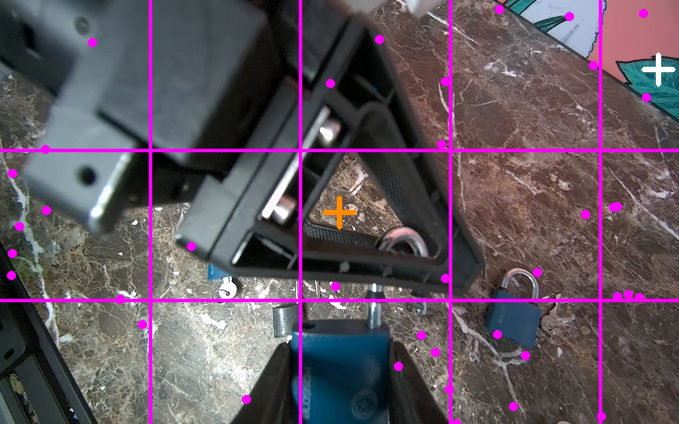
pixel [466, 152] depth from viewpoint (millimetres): 300
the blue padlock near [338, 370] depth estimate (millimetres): 84
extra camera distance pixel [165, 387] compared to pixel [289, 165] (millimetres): 191
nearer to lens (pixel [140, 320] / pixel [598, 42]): pixel [140, 320]
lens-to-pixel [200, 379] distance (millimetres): 245
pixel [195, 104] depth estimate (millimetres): 38
